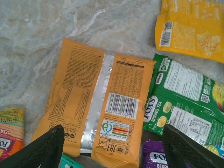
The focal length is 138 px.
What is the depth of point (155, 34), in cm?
24.0
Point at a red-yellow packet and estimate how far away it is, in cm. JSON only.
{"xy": [10, 129], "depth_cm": 19.3}
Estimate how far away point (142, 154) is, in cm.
21.4
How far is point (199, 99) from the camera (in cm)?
21.4
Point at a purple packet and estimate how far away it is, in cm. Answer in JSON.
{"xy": [154, 157], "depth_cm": 20.2}
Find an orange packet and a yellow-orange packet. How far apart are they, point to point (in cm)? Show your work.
Orange packet: at (122, 101), depth ~ 19.7 cm
Yellow-orange packet: at (191, 27), depth ~ 24.3 cm
Gap in the image plane ~ 17.8 cm
Depth gap = 24.3 - 19.7 = 4.6 cm
Total distance = sqrt(gap in the image plane**2 + depth gap**2) = sqrt(17.8**2 + 4.6**2) = 18.4 cm
